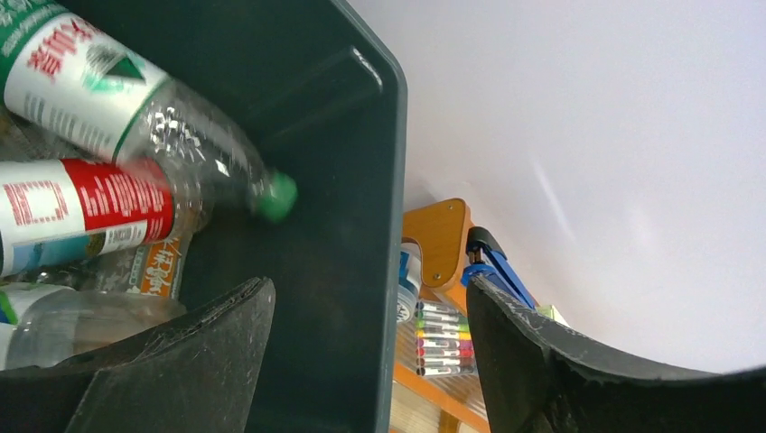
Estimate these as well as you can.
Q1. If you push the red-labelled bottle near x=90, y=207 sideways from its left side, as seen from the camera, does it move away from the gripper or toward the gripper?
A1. toward the gripper

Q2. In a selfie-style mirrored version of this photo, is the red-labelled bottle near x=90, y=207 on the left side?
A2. no

